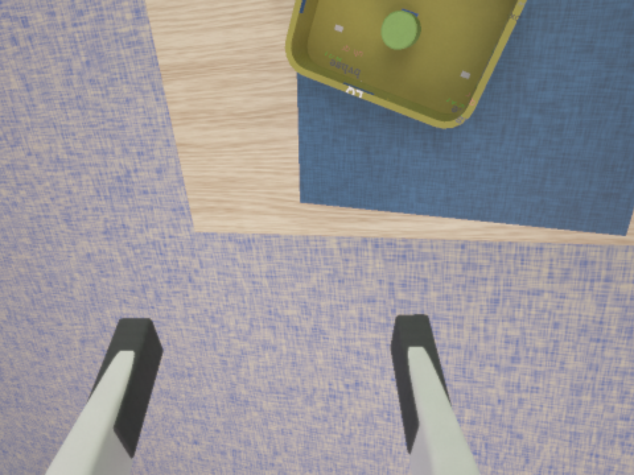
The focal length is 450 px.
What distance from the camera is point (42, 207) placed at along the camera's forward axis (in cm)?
147.0

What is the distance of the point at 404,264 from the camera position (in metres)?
1.155

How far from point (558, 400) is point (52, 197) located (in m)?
1.584

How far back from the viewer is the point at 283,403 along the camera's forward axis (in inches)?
58.51

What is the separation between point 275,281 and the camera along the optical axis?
1301mm

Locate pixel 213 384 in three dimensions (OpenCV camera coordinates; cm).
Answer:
(-35.5, 50.5, 155.5)

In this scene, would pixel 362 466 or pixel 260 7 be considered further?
pixel 362 466

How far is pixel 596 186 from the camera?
378mm

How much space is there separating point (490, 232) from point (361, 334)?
90.5 cm

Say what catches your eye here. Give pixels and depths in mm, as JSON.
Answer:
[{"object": "tray", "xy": [415, 71], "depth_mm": 383}, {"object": "cylinder", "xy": [400, 29], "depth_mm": 344}]

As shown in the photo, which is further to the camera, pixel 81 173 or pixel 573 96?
pixel 81 173

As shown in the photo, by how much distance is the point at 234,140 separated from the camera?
0.465 m

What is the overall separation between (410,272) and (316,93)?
81.0 centimetres

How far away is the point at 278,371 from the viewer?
4.715 ft

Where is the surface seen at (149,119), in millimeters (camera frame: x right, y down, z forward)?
(-448, -317, 1216)

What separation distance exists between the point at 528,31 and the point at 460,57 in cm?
5.2

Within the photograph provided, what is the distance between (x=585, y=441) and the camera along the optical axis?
1198mm

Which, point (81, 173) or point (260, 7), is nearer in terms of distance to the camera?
point (260, 7)
